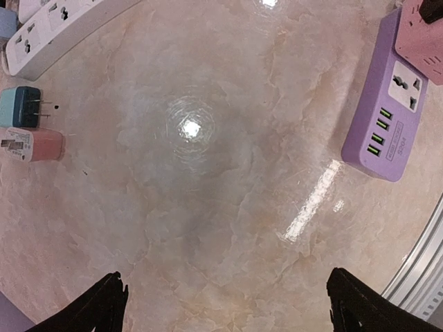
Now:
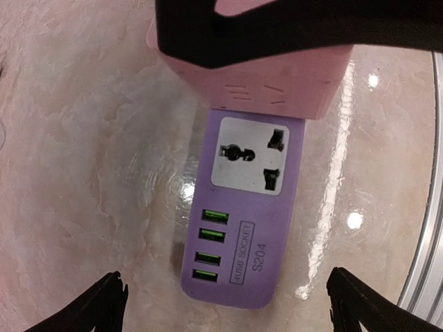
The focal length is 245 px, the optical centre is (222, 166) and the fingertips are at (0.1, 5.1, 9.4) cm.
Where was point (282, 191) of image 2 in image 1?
[416, 111]
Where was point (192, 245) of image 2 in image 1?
[371, 126]
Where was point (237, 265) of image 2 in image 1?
[391, 148]
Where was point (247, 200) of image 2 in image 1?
[402, 110]
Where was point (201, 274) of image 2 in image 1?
[370, 149]
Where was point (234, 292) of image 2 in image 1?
[386, 165]
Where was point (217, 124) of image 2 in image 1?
[393, 63]
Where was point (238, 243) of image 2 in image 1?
[394, 134]
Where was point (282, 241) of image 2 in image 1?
[413, 140]
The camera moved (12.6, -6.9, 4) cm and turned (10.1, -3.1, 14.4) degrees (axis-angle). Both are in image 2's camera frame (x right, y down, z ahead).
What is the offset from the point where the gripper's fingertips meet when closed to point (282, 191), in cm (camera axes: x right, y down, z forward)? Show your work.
Match in image 1: (416, 111)
Lens distortion: too large to triangulate
Estimated depth ≈ 11.2 cm
Right of the camera = (x − centre x) × depth ÷ focal length = (282 − 222) × 11.2 ÷ 245 = 2.7 cm
Down from the camera = (y − centre y) × depth ÷ focal length = (191 − 166) × 11.2 ÷ 245 = 1.1 cm
From the fingertips = (right, down, depth) − fingertips = (2.7, 1.1, 11.2) − (0.1, 5.1, 9.4) = (2.6, -4.0, 1.8) cm
Between the fingers? no
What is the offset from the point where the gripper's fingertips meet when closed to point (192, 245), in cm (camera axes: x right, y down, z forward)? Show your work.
Match in image 1: (371, 126)
Lens distortion: too large to triangulate
Estimated depth ≈ 11.6 cm
Right of the camera ≈ -1.5 cm
Down from the camera ≈ 3.9 cm
From the fingertips = (right, down, depth) − fingertips = (-1.5, 3.9, 11.6) − (0.1, 5.1, 9.4) = (-1.6, -1.2, 2.2) cm
Between the fingers? no
